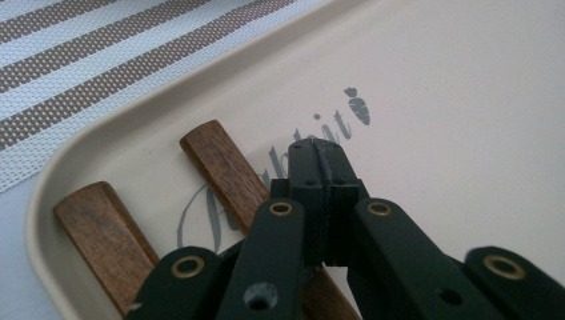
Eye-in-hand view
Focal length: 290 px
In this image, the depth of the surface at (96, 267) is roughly 78 millimetres.
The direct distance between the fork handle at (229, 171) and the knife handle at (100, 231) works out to 41 millimetres.
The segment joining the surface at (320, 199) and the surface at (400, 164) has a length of 64 millimetres.
